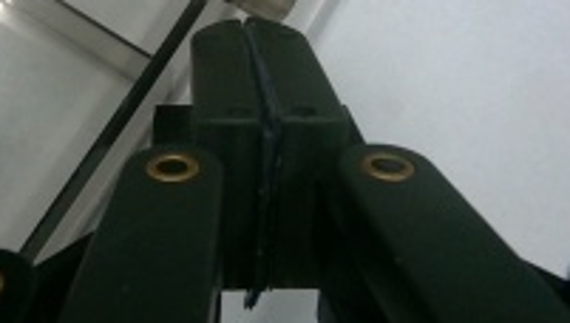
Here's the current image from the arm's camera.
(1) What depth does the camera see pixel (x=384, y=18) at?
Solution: Its depth is about 131 mm.
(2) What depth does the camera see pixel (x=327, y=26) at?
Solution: Its depth is about 129 mm.
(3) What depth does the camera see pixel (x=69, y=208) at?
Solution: Its depth is about 104 mm.
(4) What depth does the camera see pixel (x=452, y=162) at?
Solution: Its depth is about 127 mm.
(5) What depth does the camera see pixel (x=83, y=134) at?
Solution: Its depth is about 115 mm.
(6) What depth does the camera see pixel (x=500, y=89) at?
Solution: Its depth is about 132 mm.
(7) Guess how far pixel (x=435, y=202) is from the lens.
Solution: Roughly 69 mm from the viewpoint.
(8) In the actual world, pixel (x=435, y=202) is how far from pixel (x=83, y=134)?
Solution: ~72 mm
